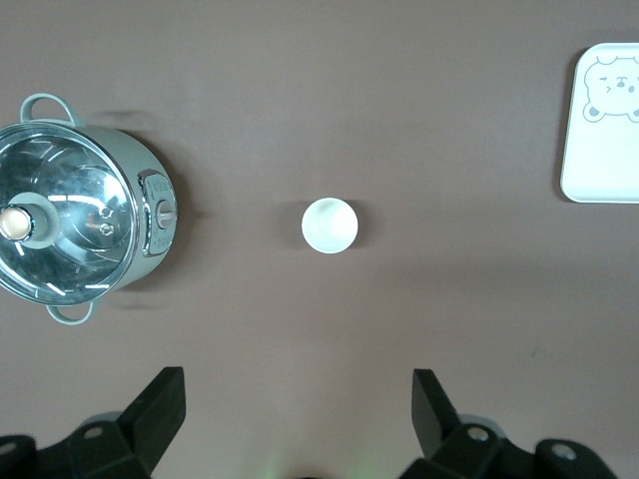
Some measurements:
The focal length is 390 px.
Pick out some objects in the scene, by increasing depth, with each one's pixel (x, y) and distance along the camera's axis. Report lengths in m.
1. electric cooking pot: [87, 213], 0.557 m
2. white cup: [328, 225], 0.562 m
3. white tray: [601, 159], 0.567 m

